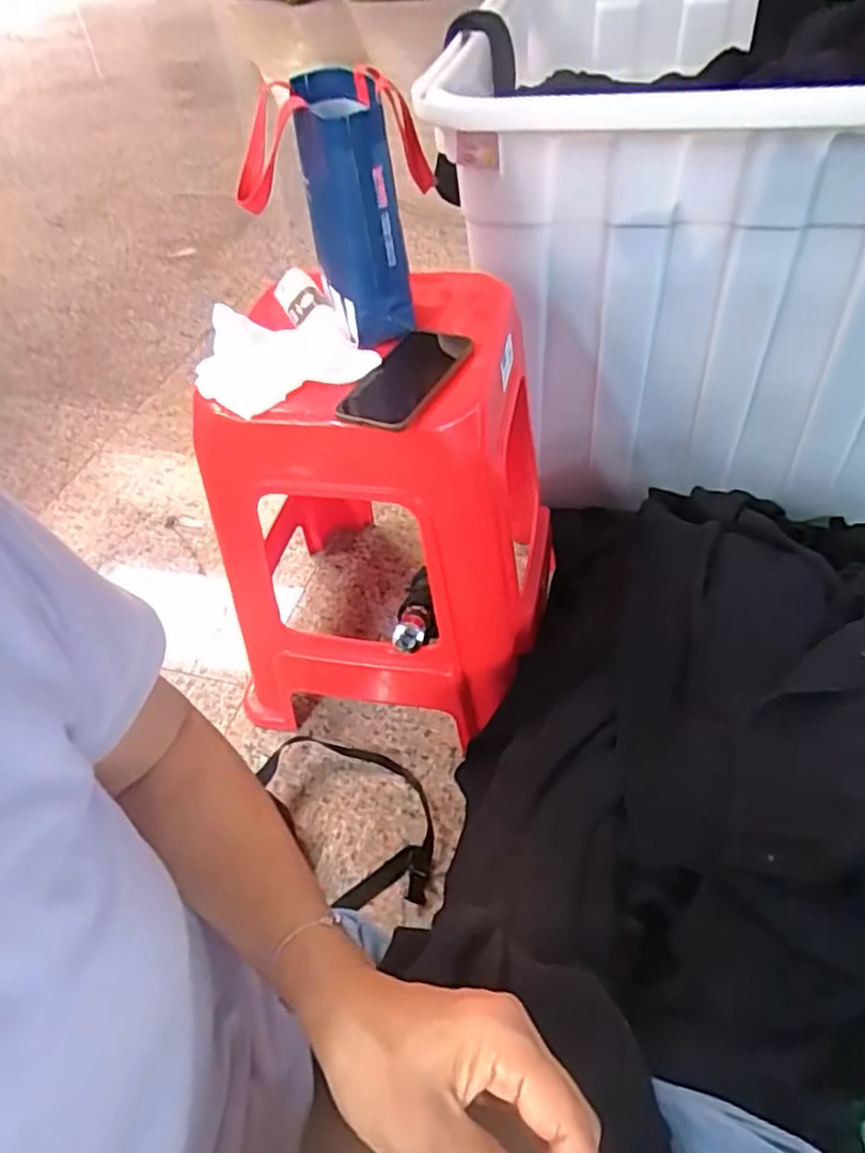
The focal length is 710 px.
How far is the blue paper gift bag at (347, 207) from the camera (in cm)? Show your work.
Endpoints: (361, 68), (361, 347)
Actual size ≈ 28.0 cm
Size in the image = 347 - 68 = 279 px
Depth = focal length × actual size / size in the image = 710 × 28.0 / 279 = 71.3 cm
